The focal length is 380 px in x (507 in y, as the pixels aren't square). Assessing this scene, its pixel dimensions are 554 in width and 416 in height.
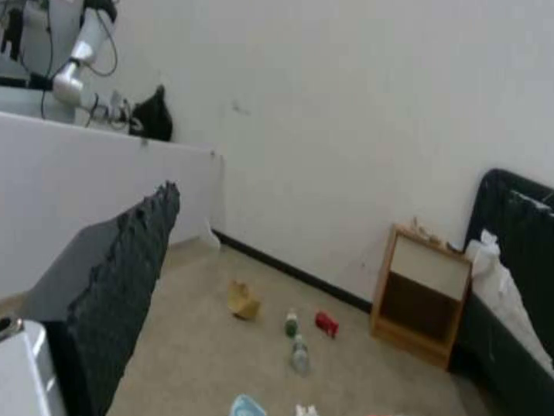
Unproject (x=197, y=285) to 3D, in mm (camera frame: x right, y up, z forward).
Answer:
(-352, -260, 1720)

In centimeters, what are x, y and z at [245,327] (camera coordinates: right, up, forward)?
(-12.2, -35.6, 151.6)

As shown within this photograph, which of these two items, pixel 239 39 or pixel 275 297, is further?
pixel 239 39

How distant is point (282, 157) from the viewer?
7.519ft

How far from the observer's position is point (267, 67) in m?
2.294

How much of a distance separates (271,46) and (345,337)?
4.437ft

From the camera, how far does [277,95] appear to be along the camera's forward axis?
89.93 inches

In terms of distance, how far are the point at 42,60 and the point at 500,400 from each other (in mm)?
2353

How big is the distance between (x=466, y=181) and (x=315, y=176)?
0.858m

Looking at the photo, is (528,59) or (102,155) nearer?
(102,155)

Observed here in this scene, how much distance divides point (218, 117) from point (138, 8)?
78.3 cm

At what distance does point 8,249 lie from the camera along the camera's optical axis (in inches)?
42.76

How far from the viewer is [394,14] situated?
2.087 m

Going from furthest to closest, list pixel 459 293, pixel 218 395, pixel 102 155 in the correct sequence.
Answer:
1. pixel 459 293
2. pixel 102 155
3. pixel 218 395

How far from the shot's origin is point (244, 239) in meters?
2.358

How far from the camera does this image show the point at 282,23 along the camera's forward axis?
2.259m

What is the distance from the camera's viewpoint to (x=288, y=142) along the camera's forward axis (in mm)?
2278

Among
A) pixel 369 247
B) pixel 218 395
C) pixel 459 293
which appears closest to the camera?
pixel 218 395

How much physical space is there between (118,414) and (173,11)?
6.653 ft

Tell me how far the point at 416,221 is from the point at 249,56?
1.238m

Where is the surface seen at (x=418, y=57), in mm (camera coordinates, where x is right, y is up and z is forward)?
(804, 637, 2065)

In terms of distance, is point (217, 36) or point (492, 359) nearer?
point (492, 359)

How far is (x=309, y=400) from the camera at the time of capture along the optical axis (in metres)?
1.223
